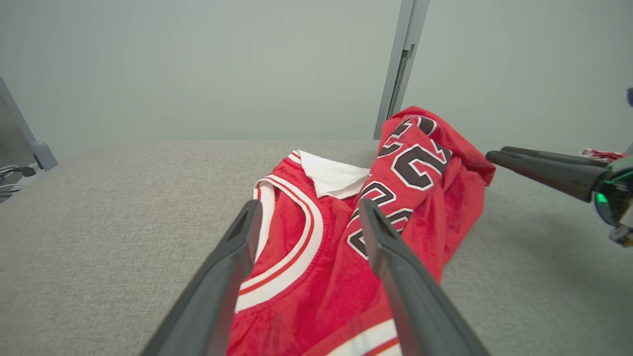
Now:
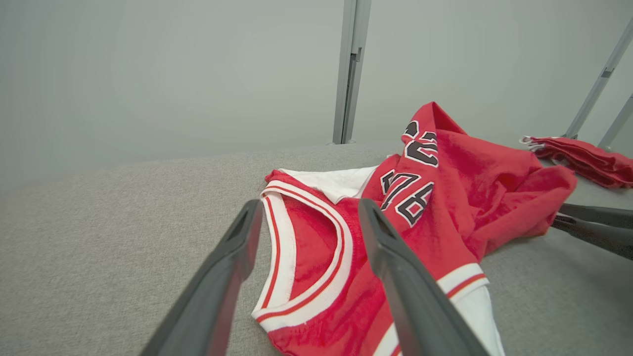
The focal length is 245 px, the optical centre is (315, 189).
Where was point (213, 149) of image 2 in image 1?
[258, 135]
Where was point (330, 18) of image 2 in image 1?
[386, 13]
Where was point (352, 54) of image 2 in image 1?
[404, 51]
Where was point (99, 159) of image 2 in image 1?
[154, 135]
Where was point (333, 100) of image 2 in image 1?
[379, 96]
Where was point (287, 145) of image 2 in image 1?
[328, 138]
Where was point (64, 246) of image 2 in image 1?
[136, 206]
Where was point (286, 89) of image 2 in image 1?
[334, 82]
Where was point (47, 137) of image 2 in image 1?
[111, 111]
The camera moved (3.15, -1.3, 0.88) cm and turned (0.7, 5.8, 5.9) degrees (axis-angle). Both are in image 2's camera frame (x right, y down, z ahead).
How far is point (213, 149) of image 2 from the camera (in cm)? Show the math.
Same point in image 1: (258, 135)
Lens distortion: small
Corrected for the turn = (258, 135) rotated by (-0.7, -5.8, -5.9) degrees = (226, 144)
Disparity in x = 226 − 213 = 13 px
Pixels from centre = 226 − 315 = -89 px
Depth = (focal length × move right − pixels from centre × move ahead) ÷ disparity = (245 × 3.15 − (-89) × 0.88) ÷ 13 = (771.75 − (-78.32)) ÷ 13 = 850.07 ÷ 13 = 65.4 cm
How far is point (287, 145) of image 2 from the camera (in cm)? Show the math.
Same point in image 1: (328, 138)
Lens distortion: small
Corrected for the turn = (328, 138) rotated by (-0.7, -5.8, -5.9) degrees = (298, 141)
Disparity in x = 298 − 287 = 11 px
Pixels from centre = 298 − 315 = -17 px
Depth = (focal length × move right − pixels from centre × move ahead) ÷ disparity = (245 × 3.15 − (-17) × 0.88) ÷ 11 = (771.75 − (-14.96)) ÷ 11 = 786.71 ÷ 11 = 71.5 cm
